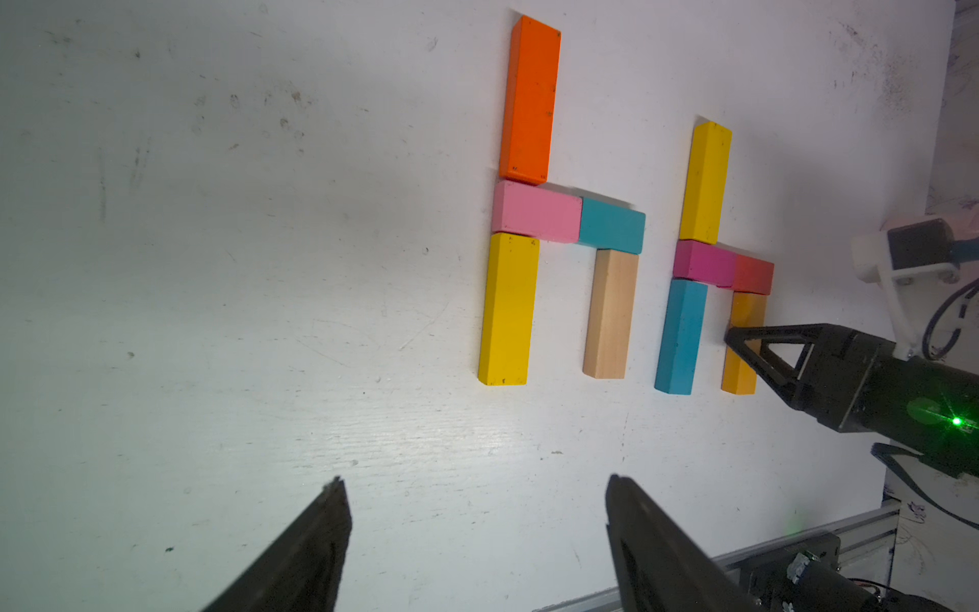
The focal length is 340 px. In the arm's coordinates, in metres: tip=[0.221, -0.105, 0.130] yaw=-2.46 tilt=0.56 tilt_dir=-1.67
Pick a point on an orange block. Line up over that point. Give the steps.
Orange block: pixel (531, 101)
Where the gripper would land: (404, 376)
Gap right in the image ≈ 0.077 m
Gap up in the image ≈ 0.155 m
Image right, in the arm's axes = (cos(yaw), sin(yaw)) = (cos(-2.46), sin(-2.46)) = (-0.777, -0.630)
Image up, in the arm's axes = (-sin(yaw), cos(yaw)) = (0.630, -0.777)
Move = gap right * image right + gap up * image up = 0.077 * (-0.777, -0.630) + 0.155 * (0.630, -0.777) = (0.038, -0.169) m
Goal = tip + move = (0.221, -0.105) + (0.038, -0.169) = (0.259, -0.274) m
Distance to move = sqrt(0.038^2 + (-0.169)^2) = 0.173 m
Lined up before moving (within 0.02 m)? 0.173 >= 0.02, so no
